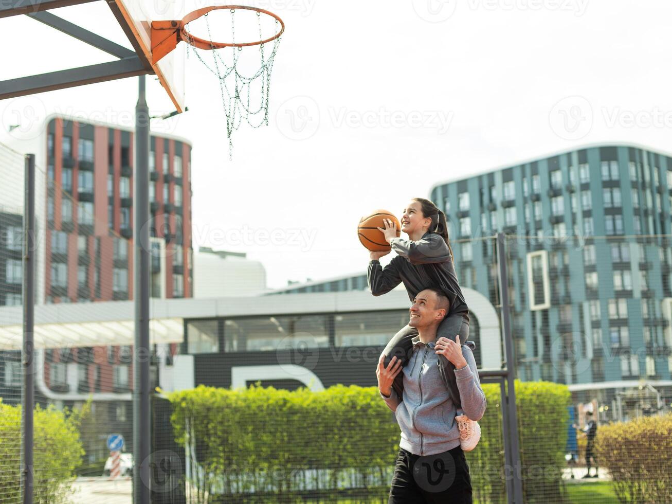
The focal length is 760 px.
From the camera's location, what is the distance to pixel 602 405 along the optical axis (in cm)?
967

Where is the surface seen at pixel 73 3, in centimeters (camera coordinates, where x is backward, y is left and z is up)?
(-460, 159, 151)

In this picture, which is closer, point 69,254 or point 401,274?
point 401,274

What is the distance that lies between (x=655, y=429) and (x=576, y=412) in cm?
122

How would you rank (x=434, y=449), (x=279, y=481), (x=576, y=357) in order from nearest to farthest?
(x=434, y=449) < (x=279, y=481) < (x=576, y=357)

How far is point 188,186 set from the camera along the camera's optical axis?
78.4m

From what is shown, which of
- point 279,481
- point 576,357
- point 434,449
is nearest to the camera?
point 434,449

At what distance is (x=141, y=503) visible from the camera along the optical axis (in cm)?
819

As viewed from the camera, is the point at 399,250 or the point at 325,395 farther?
the point at 325,395

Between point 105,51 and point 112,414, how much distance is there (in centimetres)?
1255

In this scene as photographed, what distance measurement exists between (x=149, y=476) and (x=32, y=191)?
370 centimetres

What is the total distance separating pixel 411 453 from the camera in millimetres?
3916

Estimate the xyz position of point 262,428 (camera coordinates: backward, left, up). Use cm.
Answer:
(-958, 92, -223)

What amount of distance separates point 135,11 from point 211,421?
601 cm

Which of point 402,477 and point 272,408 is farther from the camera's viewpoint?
point 272,408

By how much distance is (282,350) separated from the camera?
14301 mm

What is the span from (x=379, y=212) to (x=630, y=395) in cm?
638

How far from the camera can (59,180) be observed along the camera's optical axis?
7078cm

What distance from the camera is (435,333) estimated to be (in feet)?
13.2

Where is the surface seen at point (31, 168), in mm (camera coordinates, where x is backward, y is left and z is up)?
(-6869, 2756, 756)

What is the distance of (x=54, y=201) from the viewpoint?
343 inches

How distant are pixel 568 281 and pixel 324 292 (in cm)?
1423

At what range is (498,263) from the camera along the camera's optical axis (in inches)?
335
